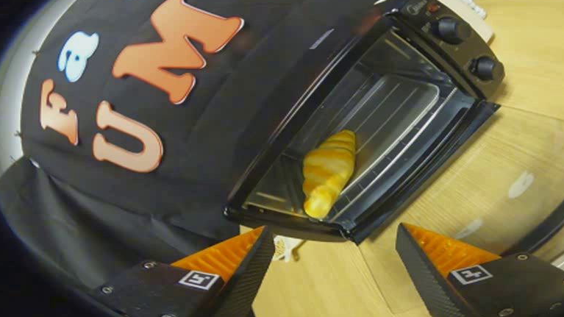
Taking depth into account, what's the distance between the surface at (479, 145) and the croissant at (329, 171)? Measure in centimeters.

About 19.2 centimeters.

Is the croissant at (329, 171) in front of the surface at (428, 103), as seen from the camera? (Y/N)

N.

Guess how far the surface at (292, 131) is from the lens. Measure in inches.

About 8.2 inches.

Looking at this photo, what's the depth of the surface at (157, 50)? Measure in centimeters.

About 56.5 centimeters.

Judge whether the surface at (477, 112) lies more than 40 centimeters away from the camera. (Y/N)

N.

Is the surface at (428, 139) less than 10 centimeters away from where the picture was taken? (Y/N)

N.

